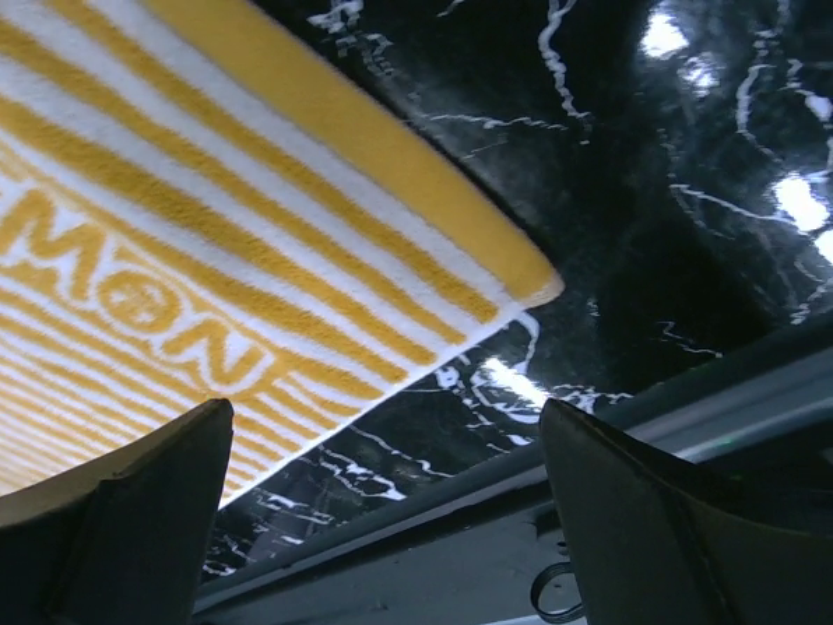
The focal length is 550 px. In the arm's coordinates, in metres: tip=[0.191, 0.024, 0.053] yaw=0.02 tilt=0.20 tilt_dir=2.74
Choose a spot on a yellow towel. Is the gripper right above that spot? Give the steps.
Yellow towel: pixel (185, 220)
Spot straight below the gripper: (410, 300)
Offset right in the image ≈ -0.072 m
Offset up in the image ≈ 0.025 m
Image right, in the arm's axes = (cos(yaw), sin(yaw)) = (cos(0.02), sin(0.02)) = (1.000, 0.020)
Image up, in the arm's axes = (-sin(yaw), cos(yaw)) = (-0.020, 1.000)
Move = offset right × image right + offset up × image up = -0.072 × (1.000, 0.020) + 0.025 × (-0.020, 1.000) = (-0.072, 0.024) m
New position = tip + move = (0.191, 0.024) + (-0.072, 0.024) = (0.119, 0.048) m
Distance to move = √((-0.072)² + 0.024²) = 0.076 m
Lined up (within 0.02 m)? 0.076 ≥ 0.02, so no
